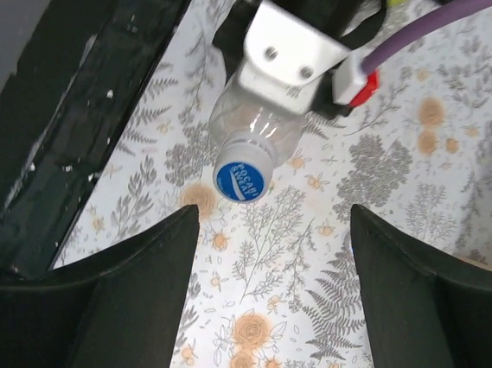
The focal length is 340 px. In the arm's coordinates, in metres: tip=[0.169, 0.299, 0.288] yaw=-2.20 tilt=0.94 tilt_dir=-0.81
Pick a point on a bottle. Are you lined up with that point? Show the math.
Bottle: at (256, 123)
Spot straight below the gripper: (224, 195)
Gap right in the picture ~ -0.001 m
Gap up in the picture ~ 0.047 m
Picture right, in the arm's axes = (cos(yaw), sin(yaw)) = (cos(-2.20), sin(-2.20)) = (-0.589, -0.808)
Picture up, in the arm's axes = (-sin(yaw), cos(yaw)) = (0.808, -0.589)
Move = gap right * picture right + gap up * picture up = -0.001 * (-0.589, -0.808) + 0.047 * (0.808, -0.589) = (0.039, -0.027) m
Target = tip + move = (0.169, 0.299) + (0.039, -0.027) = (0.208, 0.272) m
Length of the move = sqrt(0.039**2 + (-0.027)**2) = 0.047 m
Lined up (within 0.02 m)? 0.047 >= 0.02, so no
